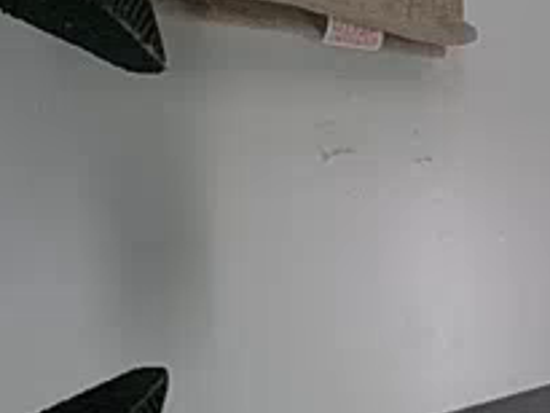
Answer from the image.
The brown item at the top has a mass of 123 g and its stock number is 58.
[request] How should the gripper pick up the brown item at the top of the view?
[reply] Close the fingers gently on a fold or edge of it, and avoid pulling on its tag.
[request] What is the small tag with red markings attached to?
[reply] The edge of the brown item
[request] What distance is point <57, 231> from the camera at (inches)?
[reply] about 9 inches
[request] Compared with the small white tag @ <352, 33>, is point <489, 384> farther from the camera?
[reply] yes
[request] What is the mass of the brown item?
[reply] 123 g
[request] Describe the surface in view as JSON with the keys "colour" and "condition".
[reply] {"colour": "pale grey", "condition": "mostly plain with a few faint marks"}
